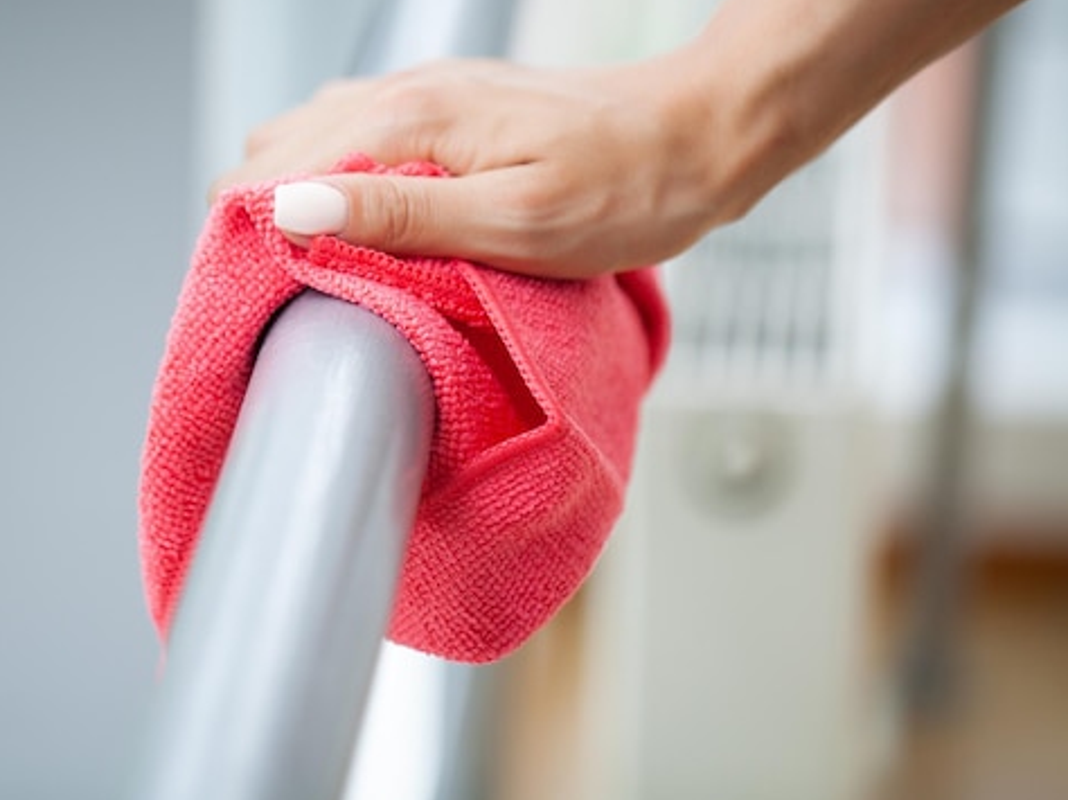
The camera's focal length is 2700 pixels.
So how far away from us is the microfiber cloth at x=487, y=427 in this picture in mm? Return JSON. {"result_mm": 633}
